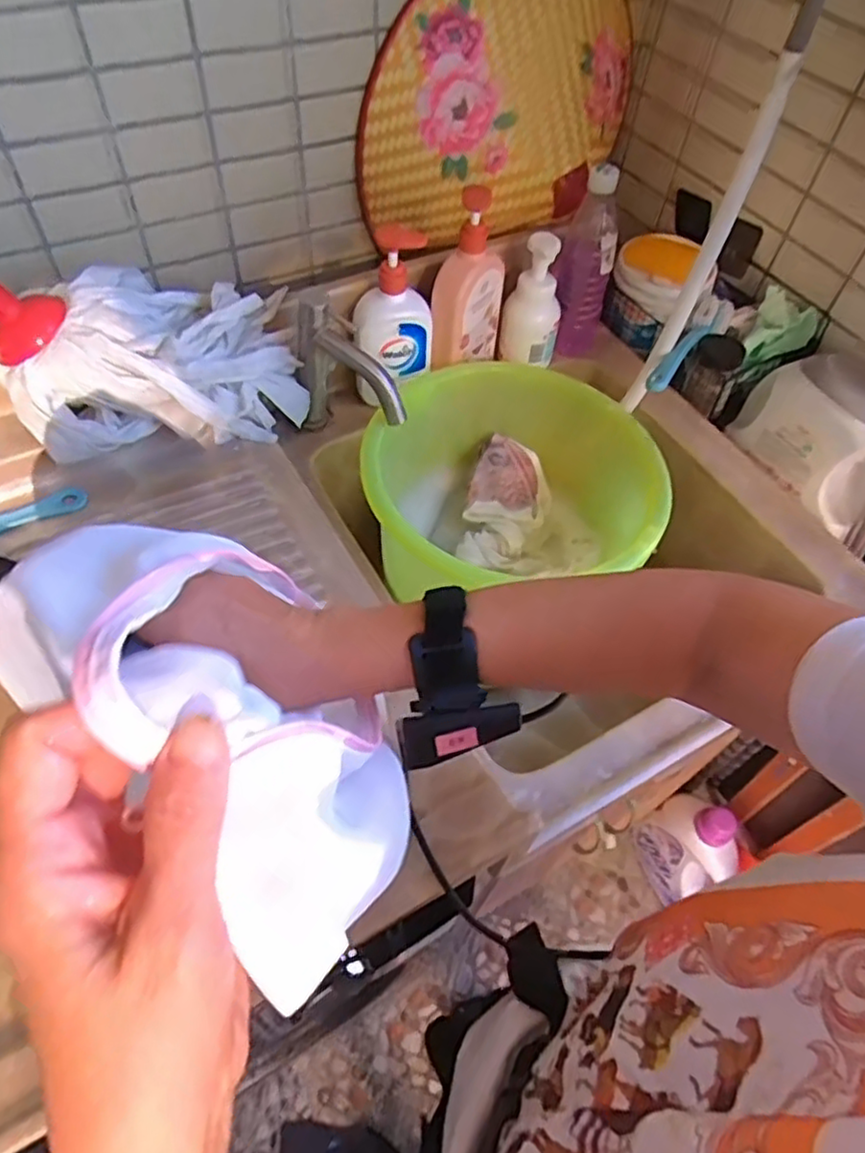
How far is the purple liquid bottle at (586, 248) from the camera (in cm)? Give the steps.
Edge pixels: (609, 163), (561, 356)
True span ≈ 25.1 cm
Apparent span = √((609 - 561)² + (356 - 163)²) = 199 px
Focal length ≈ 680 px
Distance = focal length · true span / apparent span = 680 · 25.1 / 199 = 85.8 cm
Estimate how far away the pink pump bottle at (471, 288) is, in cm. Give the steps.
Edge pixels: (480, 184), (457, 363)
True span ≈ 21.0 cm
Apparent span = √((480 - 457)² + (363 - 184)²) = 180 px
Distance = focal length · true span / apparent span = 680 · 21.0 / 180 = 79.3 cm
